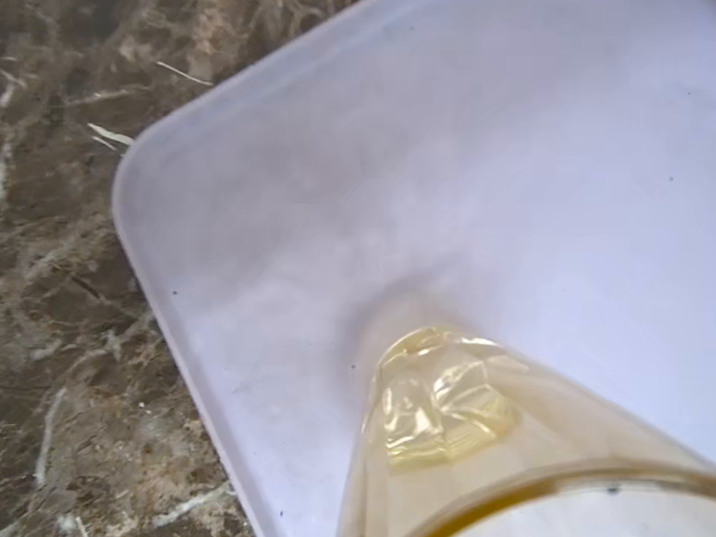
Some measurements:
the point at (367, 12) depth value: 233 millimeters
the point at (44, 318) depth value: 228 millimeters
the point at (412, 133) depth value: 230 millimeters
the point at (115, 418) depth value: 222 millimeters
